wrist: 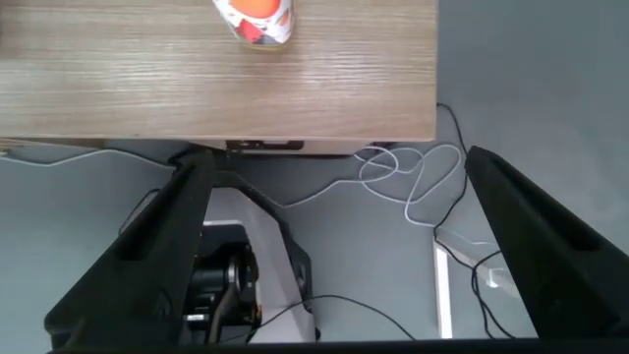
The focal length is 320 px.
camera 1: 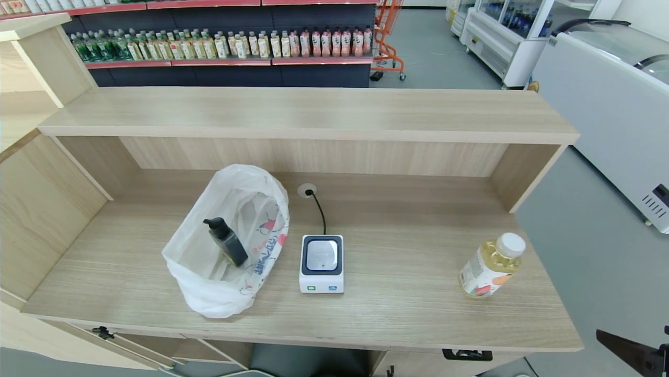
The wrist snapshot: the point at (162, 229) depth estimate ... 3 inches
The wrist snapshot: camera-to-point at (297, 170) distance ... 43 inches
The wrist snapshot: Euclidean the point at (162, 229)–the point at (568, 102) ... 54 inches
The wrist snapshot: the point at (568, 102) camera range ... 42 inches
